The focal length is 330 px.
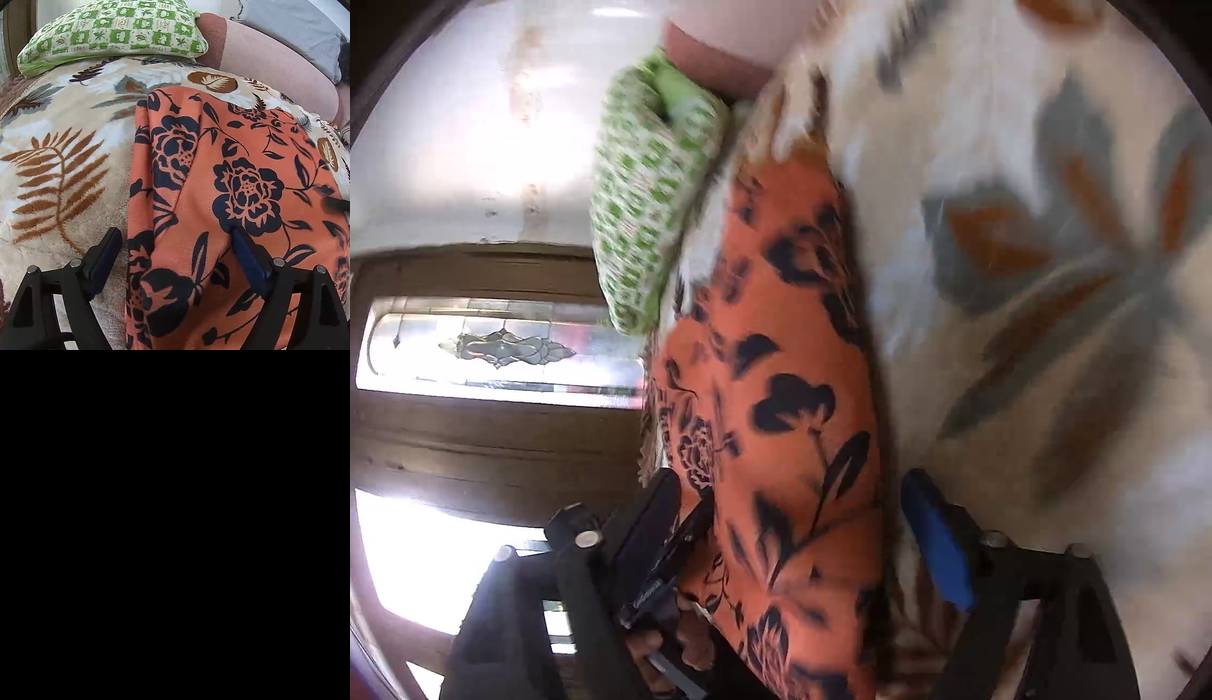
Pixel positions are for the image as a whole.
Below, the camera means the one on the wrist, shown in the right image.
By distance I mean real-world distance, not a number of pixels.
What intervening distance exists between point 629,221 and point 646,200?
0.06m

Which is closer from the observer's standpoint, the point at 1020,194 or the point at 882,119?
the point at 1020,194

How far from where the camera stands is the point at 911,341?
12.6cm

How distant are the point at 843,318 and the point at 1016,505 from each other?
0.09 metres

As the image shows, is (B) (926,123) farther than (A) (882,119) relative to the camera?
No

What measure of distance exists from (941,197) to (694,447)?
0.22 metres

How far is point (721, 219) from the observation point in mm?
381

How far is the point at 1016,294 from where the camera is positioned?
8.4 cm

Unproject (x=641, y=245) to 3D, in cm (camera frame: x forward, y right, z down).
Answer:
(48.4, -24.0, -22.3)

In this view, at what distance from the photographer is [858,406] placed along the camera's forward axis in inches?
4.70

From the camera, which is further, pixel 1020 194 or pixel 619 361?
pixel 619 361

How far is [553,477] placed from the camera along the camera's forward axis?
0.84m

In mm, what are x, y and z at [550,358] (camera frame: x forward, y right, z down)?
(928, -810, -68)

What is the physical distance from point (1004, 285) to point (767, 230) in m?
0.10

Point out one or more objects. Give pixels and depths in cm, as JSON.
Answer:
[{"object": "garment", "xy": [781, 403], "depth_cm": 11.9}]

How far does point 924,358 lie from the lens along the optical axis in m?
0.12

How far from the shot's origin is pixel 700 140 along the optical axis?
0.35 meters

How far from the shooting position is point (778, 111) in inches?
10.85
